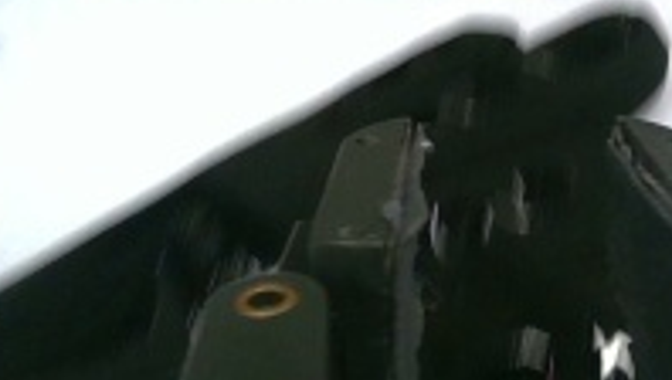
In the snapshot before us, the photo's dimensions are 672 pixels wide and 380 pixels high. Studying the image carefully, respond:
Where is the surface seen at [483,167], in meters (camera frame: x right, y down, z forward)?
(0.034, -0.005, 0.164)

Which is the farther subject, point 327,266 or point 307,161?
point 307,161

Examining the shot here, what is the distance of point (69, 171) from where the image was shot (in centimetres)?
20.1

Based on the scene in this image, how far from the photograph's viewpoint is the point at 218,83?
0.20m

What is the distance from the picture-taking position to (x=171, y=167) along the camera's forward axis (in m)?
0.20

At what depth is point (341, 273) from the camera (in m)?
0.07

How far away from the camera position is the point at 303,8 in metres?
0.21

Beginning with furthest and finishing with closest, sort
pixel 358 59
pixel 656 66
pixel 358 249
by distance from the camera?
1. pixel 358 59
2. pixel 656 66
3. pixel 358 249

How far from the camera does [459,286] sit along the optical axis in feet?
0.49

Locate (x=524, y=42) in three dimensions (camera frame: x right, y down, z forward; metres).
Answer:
(0.049, -0.038, 0.184)

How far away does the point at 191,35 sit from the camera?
21.4 centimetres

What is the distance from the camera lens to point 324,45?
20.1cm

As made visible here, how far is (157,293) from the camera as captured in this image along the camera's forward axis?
0.17m

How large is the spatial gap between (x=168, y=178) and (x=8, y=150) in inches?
1.84

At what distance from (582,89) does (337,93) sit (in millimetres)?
61

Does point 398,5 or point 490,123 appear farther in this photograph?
point 398,5

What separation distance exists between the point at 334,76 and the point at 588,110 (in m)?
0.07

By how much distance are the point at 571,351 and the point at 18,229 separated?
0.448ft

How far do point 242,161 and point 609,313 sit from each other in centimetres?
9.0

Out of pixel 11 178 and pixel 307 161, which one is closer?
pixel 307 161

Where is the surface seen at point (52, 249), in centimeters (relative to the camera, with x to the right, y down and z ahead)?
(-6.7, 1.4, 19.1)

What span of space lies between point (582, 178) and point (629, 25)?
1.80 inches

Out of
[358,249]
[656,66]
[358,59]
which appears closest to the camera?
[358,249]
